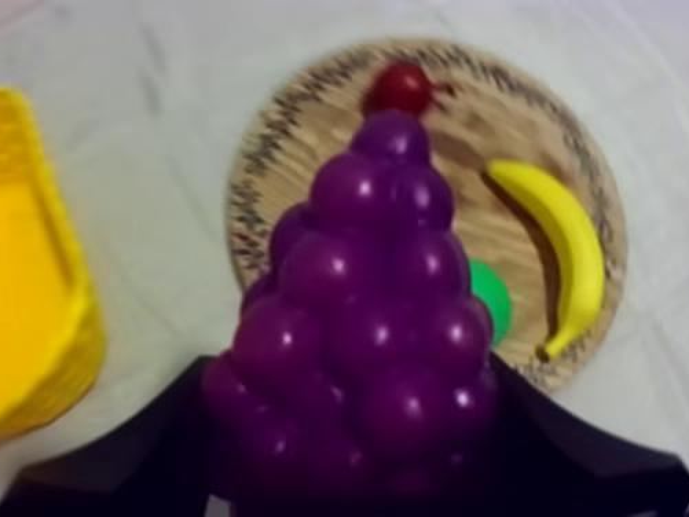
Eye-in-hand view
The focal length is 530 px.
Q1. The basket at (47, 179) or the round wooden board at (488, 123): which one is farther away from the camera? Format: JSON
A1. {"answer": "round wooden board"}

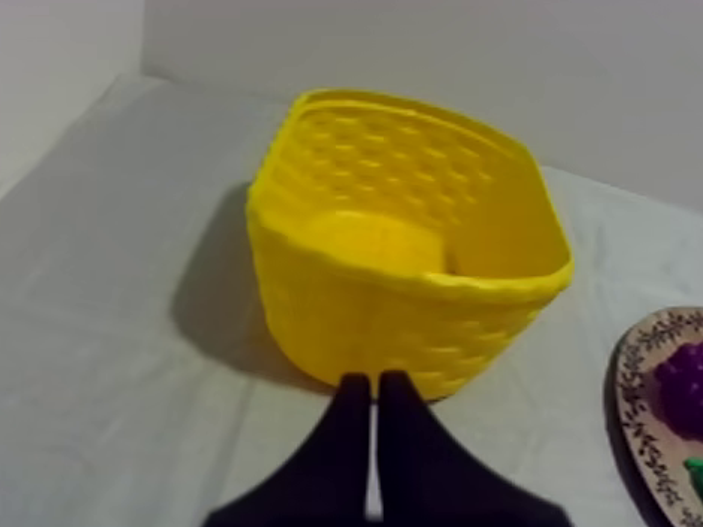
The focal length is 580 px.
Q2. The yellow basket at (351, 309) or the wooden board at (633, 423): which one is farther away from the camera? Format: JSON
A2. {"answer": "wooden board"}

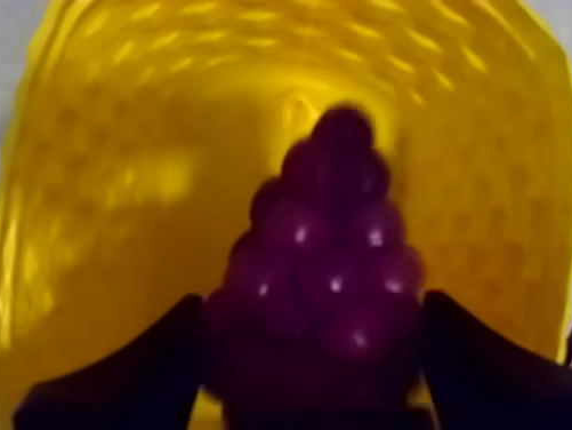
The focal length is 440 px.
Q3. The yellow latticed basket at (113, 172) or pixel (206, 135): which one is farther away from the camera? Format: JSON
A3. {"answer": "pixel (206, 135)"}

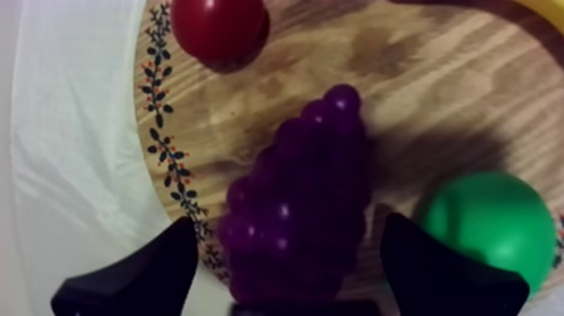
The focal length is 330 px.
Q4. The pear at (495, 232) or the small red fruit at (218, 27): which one is farther away from the camera? Format: JSON
A4. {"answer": "small red fruit"}

